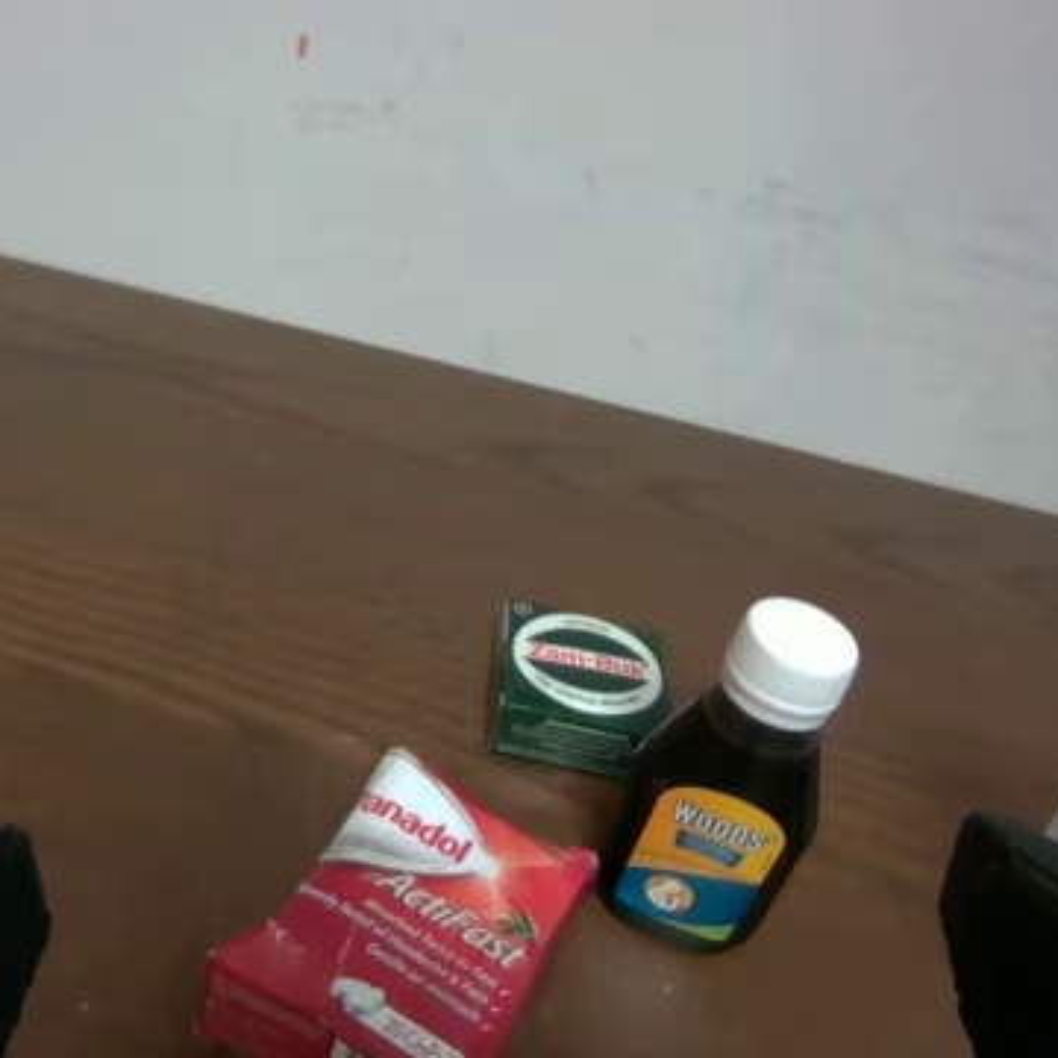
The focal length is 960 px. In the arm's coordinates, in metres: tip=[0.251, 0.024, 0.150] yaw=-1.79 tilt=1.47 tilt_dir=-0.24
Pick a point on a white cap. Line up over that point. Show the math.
White cap: at (794, 662)
Going straight down, the gripper lands: below the picture
Offset right in the picture ~ 0.093 m
Offset up in the picture ~ 0.116 m
Picture right, in the arm's axes = (cos(yaw), sin(yaw)) = (cos(-1.79), sin(-1.79)) = (-0.217, -0.976)
Picture up, in the arm's axes = (-sin(yaw), cos(yaw)) = (0.976, -0.217)
Move = offset right * picture right + offset up * picture up = 0.093 * (-0.217, -0.976) + 0.116 * (0.976, -0.217) = (0.093, -0.116) m
New position = tip + move = (0.251, 0.024) + (0.093, -0.116) = (0.344, -0.092) m
Distance to move = sqrt(0.093**2 + (-0.116)**2) = 0.149 m
Lined up before moving (within 0.02 m)? 0.149 >= 0.02, so no
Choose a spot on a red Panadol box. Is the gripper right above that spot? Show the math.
Red Panadol box: at (404, 918)
Going straight down, the gripper lands: below the picture
Offset right in the picture ~ 0.012 m
Offset up in the picture ~ 0.085 m
Picture right, in the arm's axes = (cos(yaw), sin(yaw)) = (cos(-1.79), sin(-1.79)) = (-0.217, -0.976)
Picture up, in the arm's axes = (-sin(yaw), cos(yaw)) = (0.976, -0.217)
Move = offset right * picture right + offset up * picture up = 0.012 * (-0.217, -0.976) + 0.085 * (0.976, -0.217) = (0.080, -0.030) m
New position = tip + move = (0.251, 0.024) + (0.080, -0.030) = (0.331, -0.006) m
Distance to move = sqrt(0.080**2 + (-0.030)**2) = 0.085 m
Lined up (within 0.02 m)? 0.085 >= 0.02, so no
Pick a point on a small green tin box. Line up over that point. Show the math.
Small green tin box: at (574, 683)
Going straight down, the gripper lands: below the picture
Offset right in the picture ~ 0.068 m
Offset up in the picture ~ 0.196 m
Picture right, in the arm's axes = (cos(yaw), sin(yaw)) = (cos(-1.79), sin(-1.79)) = (-0.217, -0.976)
Picture up, in the arm's axes = (-sin(yaw), cos(yaw)) = (0.976, -0.217)
Move = offset right * picture right + offset up * picture up = 0.068 * (-0.217, -0.976) + 0.196 * (0.976, -0.217) = (0.177, -0.109) m
New position = tip + move = (0.251, 0.024) + (0.177, -0.109) = (0.428, -0.085) m
Distance to move = sqrt(0.177**2 + (-0.109)**2) = 0.208 m
Lined up before moving (within 0.02 m)? 0.208 >= 0.02, so no
